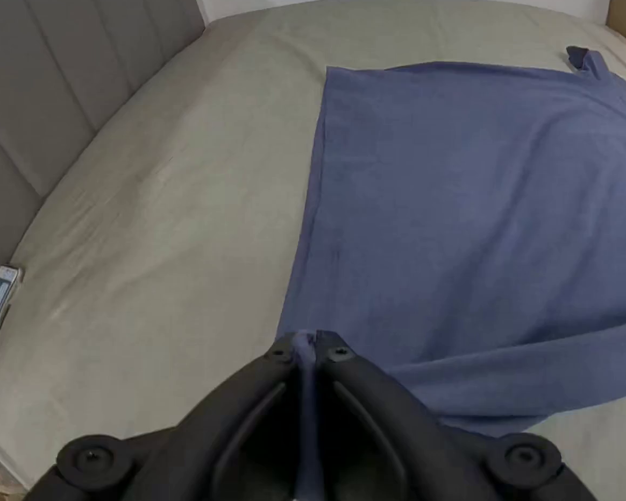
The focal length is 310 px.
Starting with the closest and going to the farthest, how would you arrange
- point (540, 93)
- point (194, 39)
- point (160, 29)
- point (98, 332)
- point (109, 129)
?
1. point (98, 332)
2. point (540, 93)
3. point (109, 129)
4. point (160, 29)
5. point (194, 39)

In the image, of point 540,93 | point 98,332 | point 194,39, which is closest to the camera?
point 98,332

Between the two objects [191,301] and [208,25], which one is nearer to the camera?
[191,301]

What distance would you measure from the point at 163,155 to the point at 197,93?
16.1 cm

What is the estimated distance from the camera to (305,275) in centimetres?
21.7

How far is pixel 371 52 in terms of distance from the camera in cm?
41.8

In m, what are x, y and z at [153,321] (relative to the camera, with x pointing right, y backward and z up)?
(-0.123, -0.216, -0.059)

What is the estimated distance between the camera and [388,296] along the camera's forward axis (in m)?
0.198

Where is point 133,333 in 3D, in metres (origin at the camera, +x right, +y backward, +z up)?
(-0.140, -0.211, -0.070)

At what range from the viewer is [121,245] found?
0.869 feet

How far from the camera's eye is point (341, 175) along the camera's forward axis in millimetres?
267

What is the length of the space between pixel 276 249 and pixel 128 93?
0.538 meters

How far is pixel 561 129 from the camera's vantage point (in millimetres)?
257

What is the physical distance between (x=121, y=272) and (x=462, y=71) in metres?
0.484

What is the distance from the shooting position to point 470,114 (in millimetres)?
290

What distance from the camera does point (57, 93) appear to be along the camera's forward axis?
330 mm

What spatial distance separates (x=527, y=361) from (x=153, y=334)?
0.835 feet

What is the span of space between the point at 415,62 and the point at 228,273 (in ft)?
1.312

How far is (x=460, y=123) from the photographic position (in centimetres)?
28.3

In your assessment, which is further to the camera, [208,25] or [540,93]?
[208,25]

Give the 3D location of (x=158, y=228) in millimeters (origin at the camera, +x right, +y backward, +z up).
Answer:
(-147, -269, 18)

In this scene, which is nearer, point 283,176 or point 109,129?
point 283,176

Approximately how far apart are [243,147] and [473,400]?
0.309 meters
